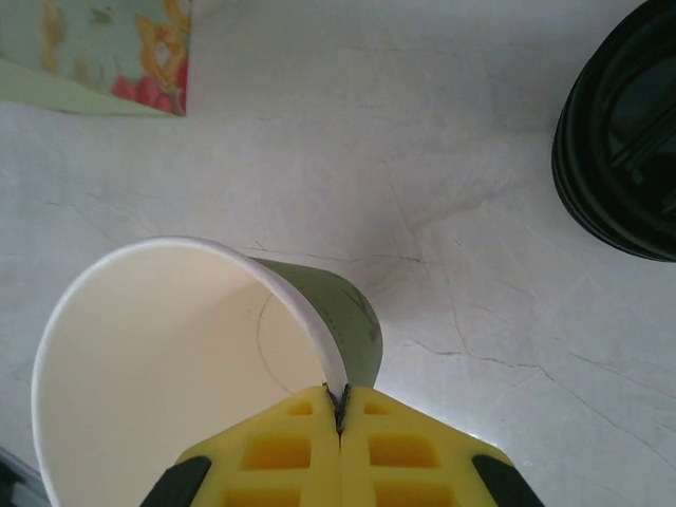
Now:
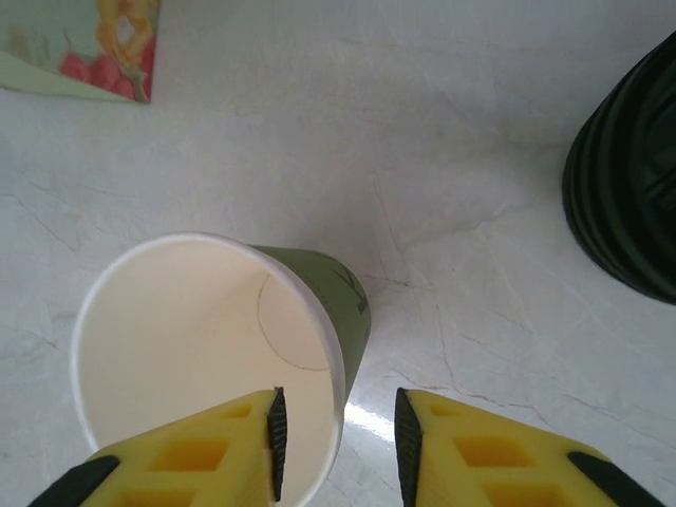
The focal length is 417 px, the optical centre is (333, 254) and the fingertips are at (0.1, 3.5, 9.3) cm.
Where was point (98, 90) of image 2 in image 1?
[143, 107]
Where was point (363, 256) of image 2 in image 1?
[379, 237]
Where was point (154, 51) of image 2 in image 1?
[187, 69]
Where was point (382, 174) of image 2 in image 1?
[392, 163]
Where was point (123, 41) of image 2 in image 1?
[161, 63]
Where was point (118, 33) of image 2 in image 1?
[157, 56]
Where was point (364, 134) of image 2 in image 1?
[374, 129]
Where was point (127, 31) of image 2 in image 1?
[164, 54]
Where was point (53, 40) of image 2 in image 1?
[107, 67]
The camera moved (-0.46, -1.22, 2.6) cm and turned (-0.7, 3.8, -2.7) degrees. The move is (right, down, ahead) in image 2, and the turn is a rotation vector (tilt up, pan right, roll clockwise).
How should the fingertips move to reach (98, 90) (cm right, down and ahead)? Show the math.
Match in image 1: (143, 107)
Lens distortion: small, but the parallax is too slight for a reliable depth
Depth by eye ≈ 21.3 cm
Right of the camera ≈ -12.1 cm
Down from the camera ≈ -8.5 cm
Offset = (right, down, depth) - fingertips = (-12.1, -8.5, 21.3) - (0.1, 3.5, 9.3) = (-12.2, -12.0, 12.0) cm
Between the fingers? no
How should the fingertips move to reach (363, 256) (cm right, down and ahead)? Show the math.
Match in image 1: (379, 237)
Lens distortion: small
Without the rotation = (379, 237) rotated by (0.7, -3.8, 2.7) degrees = (352, 234)
Parallax in y = 234 - 256 = -22 px
Pixels from centre = 234 - 254 = -20 px
Depth = (focal length × move down - pixels from centre × move ahead) / parallax = (417 × (-1.22) - (-20) × 2.6) / (-22) = (-508.74 - (-52)) / (-22) = -456.74 / (-22) = 20.8 cm
Right of the camera = (x - centre x) × depth / focal length = (363 - 333) × 20.8 / 417 = 1.5 cm
Down from the camera = (y - centre y) × depth / focal length = (256 - 254) × 20.8 / 417 = 0.1 cm
Offset = (right, down, depth) - fingertips = (1.5, 0.1, 20.8) - (0.1, 3.5, 9.3) = (1.4, -3.4, 11.5) cm
Between the fingers? no
